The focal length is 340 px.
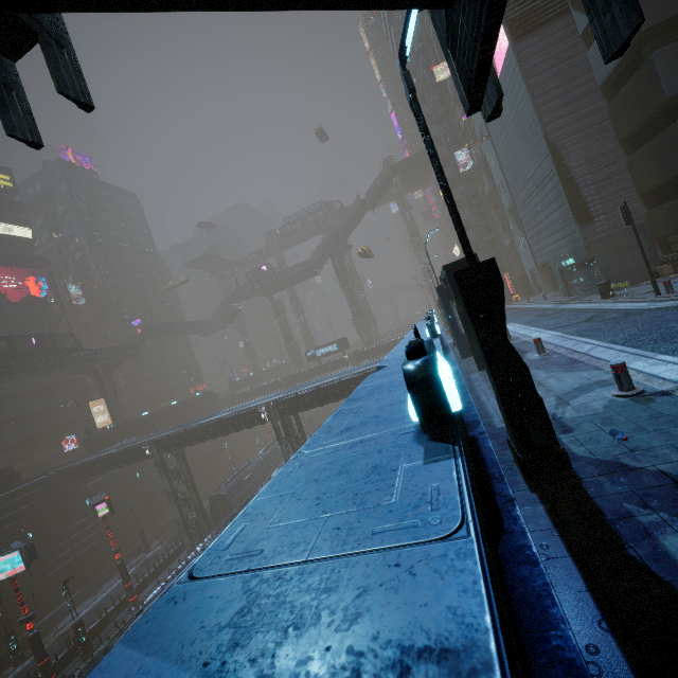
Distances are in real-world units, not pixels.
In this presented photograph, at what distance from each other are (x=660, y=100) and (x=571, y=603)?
20970 millimetres

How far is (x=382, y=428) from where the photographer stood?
2373mm

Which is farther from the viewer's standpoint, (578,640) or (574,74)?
(574,74)

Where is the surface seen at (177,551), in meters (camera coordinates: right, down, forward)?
(-16.13, 21.21, 33.84)

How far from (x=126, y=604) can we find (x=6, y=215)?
55.5 m

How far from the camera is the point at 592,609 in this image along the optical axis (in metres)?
2.69

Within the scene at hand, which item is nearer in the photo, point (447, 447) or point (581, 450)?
point (447, 447)

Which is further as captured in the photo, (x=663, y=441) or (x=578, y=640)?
(x=663, y=441)

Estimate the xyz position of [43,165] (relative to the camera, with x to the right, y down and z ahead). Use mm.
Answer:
(-53715, -31534, 61719)

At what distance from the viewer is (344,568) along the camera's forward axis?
1073 millimetres

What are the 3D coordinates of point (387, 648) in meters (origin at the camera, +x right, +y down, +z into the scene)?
(0.11, 0.69, 0.76)

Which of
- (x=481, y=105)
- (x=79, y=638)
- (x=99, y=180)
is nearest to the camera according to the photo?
(x=481, y=105)

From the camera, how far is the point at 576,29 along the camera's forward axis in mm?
18062

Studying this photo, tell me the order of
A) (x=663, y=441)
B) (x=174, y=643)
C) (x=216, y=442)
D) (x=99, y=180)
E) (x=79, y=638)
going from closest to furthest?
1. (x=174, y=643)
2. (x=663, y=441)
3. (x=79, y=638)
4. (x=216, y=442)
5. (x=99, y=180)

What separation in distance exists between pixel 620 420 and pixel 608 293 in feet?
50.3

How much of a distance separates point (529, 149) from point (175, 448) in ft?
121

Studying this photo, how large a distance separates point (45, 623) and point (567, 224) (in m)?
51.9

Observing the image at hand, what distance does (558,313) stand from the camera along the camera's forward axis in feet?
61.2

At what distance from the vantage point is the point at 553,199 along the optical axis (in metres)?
20.7

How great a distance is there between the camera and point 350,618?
0.88 metres

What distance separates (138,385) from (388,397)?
67.5 m

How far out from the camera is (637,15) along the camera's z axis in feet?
10.2

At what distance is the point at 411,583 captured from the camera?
918mm
